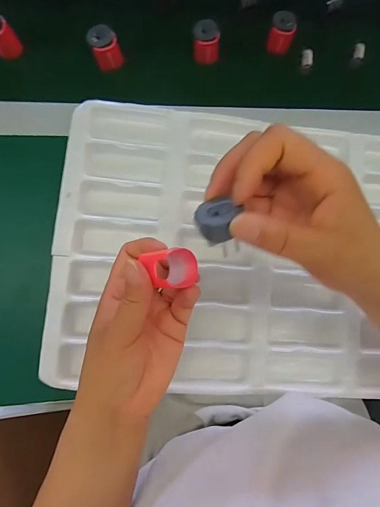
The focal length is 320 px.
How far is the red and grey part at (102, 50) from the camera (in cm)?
37.6
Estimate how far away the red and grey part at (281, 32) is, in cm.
40.8
